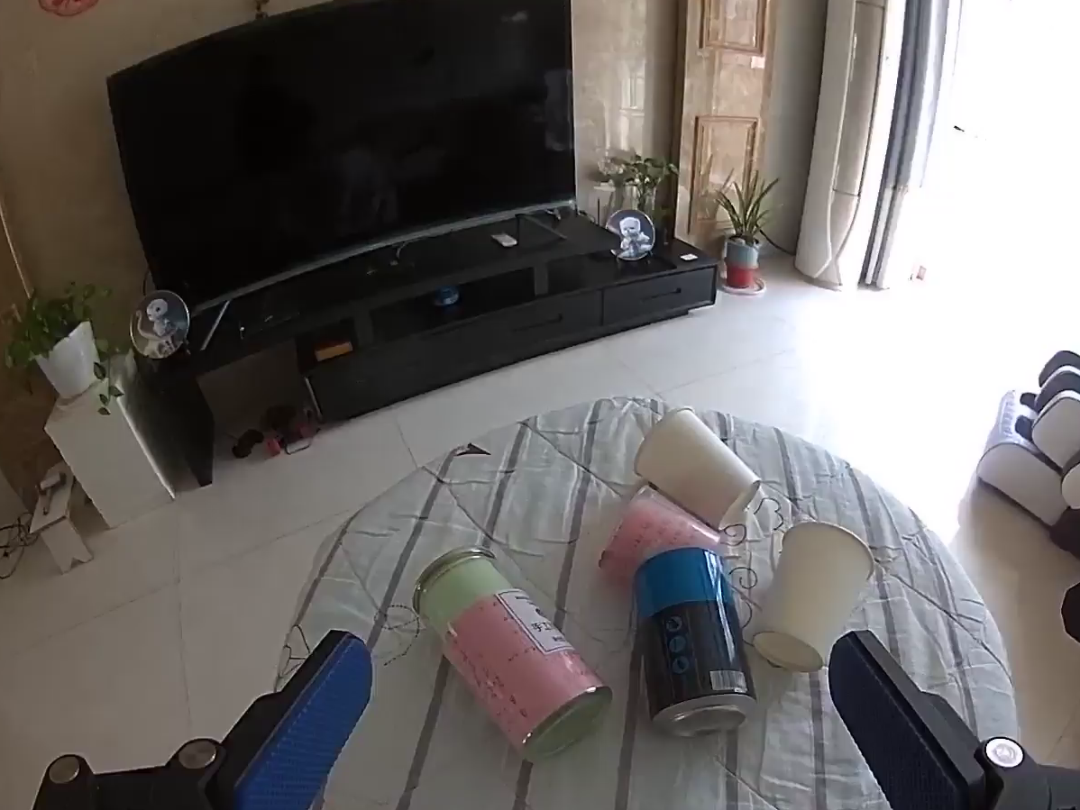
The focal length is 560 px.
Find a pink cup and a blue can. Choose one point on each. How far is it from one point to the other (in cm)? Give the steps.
Pink cup: pixel (655, 526), depth ≈ 38.4 cm
Blue can: pixel (691, 636), depth ≈ 32.1 cm
Difference in the image plane ≈ 6.3 cm
Depth difference = 38.4 − 32.1 = 6.3 cm
Straight-line distance = √(difference in the image plane² + depth difference²) = √(6.3² + 6.3²) = 8.9 cm
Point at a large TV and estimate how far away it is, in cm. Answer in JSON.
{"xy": [290, 144], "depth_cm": 121.7}
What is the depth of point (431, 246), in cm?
171.4
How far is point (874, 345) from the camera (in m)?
2.111
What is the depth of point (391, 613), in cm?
39.1
